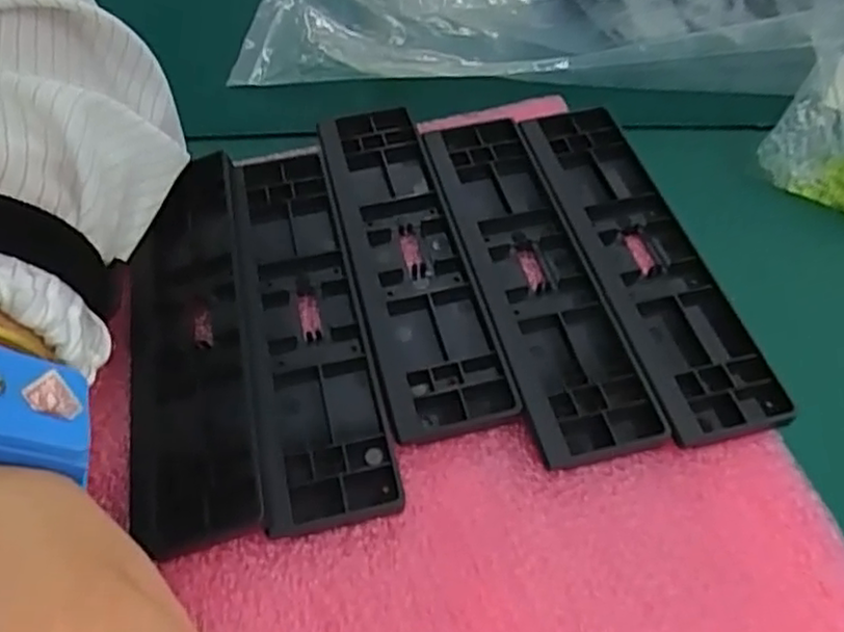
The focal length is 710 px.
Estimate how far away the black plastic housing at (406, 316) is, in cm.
27.3
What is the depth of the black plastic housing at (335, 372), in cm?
25.5
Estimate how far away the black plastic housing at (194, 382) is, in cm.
24.9
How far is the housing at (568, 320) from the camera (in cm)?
26.8
